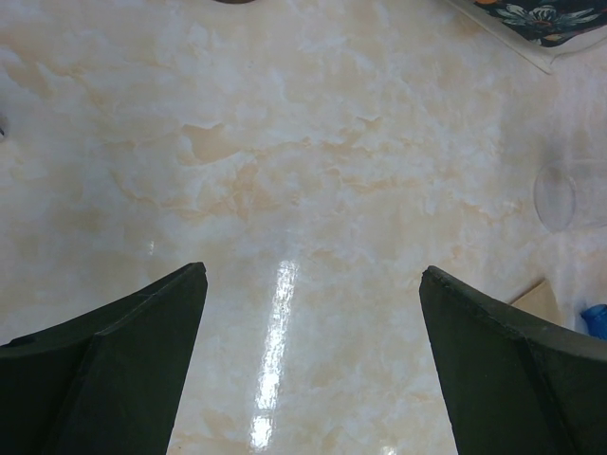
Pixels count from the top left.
Prompt: From where this photo was taken, how far away is the surface at (357, 243), in inches?
Response: ~12.7 in

Prompt: From where this photo was taken, how far away is the surface at (263, 190), in inches?
Response: ~11.3 in

Prompt: From where this photo was taken, how far away is the surface at (108, 387), in inches?
Response: ~3.2 in

Prompt: From where this photo was taken, how far away is the surface at (548, 177), in inches?
Response: ~17.7 in

